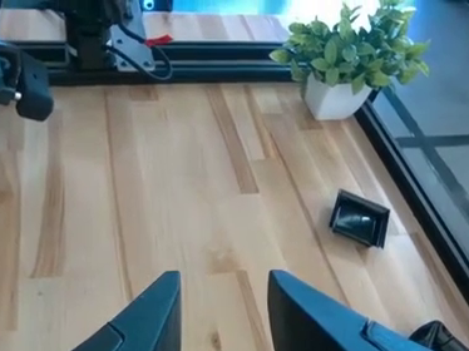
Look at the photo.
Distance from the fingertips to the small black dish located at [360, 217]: 39.8 cm.
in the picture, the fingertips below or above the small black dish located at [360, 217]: Below.
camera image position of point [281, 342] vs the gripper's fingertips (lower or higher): Lower.
